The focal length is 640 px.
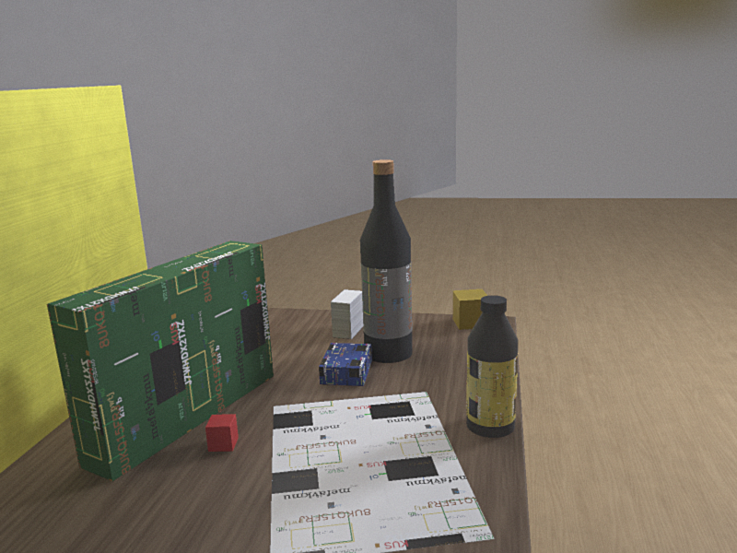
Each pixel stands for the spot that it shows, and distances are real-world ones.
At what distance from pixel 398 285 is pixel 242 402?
10.90 inches

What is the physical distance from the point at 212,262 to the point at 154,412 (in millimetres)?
194

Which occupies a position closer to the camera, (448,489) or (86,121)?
(448,489)

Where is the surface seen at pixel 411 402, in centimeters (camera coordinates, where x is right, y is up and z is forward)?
(5.8, -16.9, 86.1)

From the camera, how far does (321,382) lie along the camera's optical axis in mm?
918

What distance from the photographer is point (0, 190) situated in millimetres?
888

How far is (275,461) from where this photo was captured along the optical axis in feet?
2.429

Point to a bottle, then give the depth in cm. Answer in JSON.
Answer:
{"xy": [386, 274], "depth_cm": 93.6}

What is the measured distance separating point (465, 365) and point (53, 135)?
72.4 centimetres

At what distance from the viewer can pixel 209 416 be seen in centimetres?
83.8

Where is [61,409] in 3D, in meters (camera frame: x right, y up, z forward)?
(-0.491, -0.213, 1.026)

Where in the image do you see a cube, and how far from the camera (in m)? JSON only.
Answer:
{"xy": [466, 307], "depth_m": 1.083}

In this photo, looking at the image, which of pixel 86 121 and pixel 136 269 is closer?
pixel 86 121

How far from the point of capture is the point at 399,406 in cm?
85.0

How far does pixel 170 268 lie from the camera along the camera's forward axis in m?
0.789

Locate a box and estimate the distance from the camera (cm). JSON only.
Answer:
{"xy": [345, 364], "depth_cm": 91.3}

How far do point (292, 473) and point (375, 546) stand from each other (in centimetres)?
15.0

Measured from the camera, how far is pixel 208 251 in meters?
0.863

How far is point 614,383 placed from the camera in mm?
2186

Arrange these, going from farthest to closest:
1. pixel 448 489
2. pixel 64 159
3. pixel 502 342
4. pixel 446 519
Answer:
pixel 64 159
pixel 502 342
pixel 448 489
pixel 446 519
